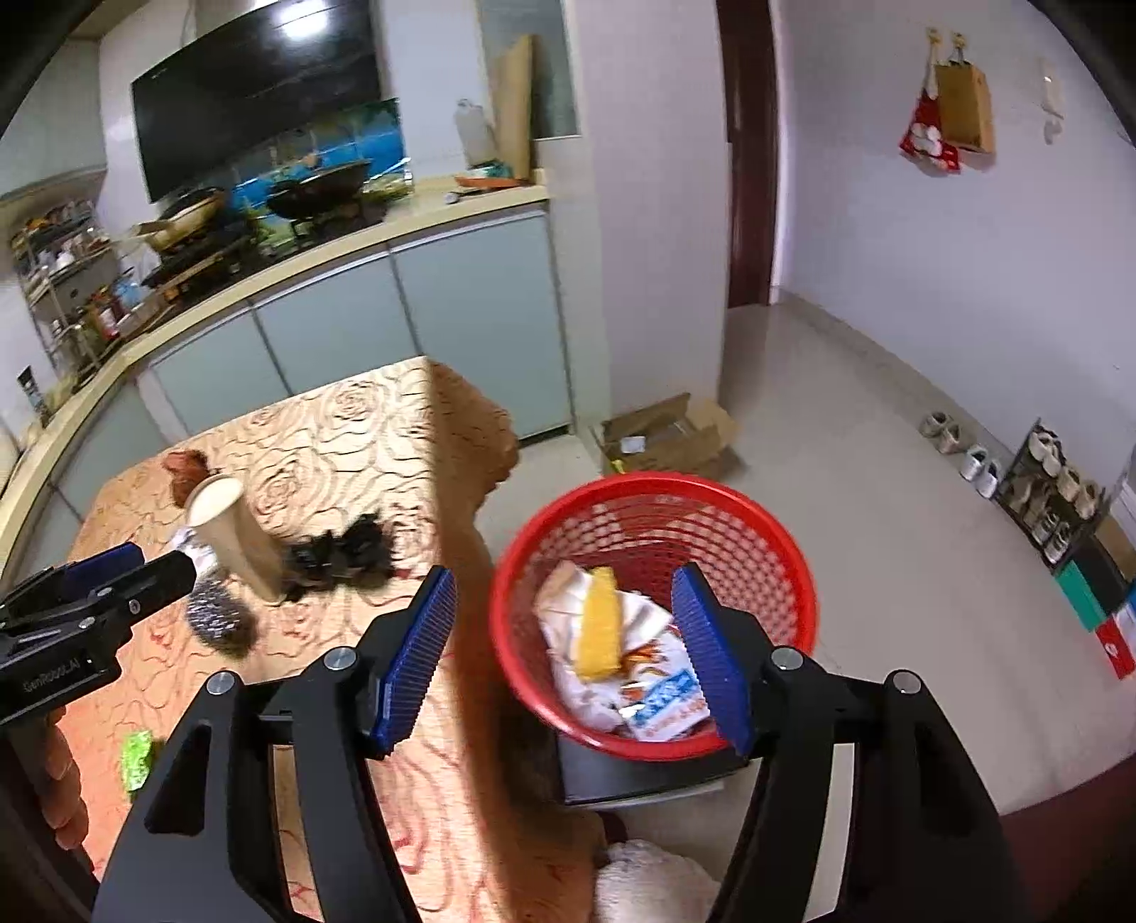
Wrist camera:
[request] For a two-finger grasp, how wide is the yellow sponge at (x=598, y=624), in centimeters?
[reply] 3.0 centimeters
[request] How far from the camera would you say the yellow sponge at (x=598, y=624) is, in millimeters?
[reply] 286 millimeters
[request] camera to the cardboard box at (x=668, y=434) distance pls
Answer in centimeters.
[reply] 104.9 centimeters
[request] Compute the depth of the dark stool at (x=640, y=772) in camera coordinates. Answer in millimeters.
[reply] 319 millimeters
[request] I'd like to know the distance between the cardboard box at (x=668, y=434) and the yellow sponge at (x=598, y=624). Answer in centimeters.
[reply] 81.9 centimeters
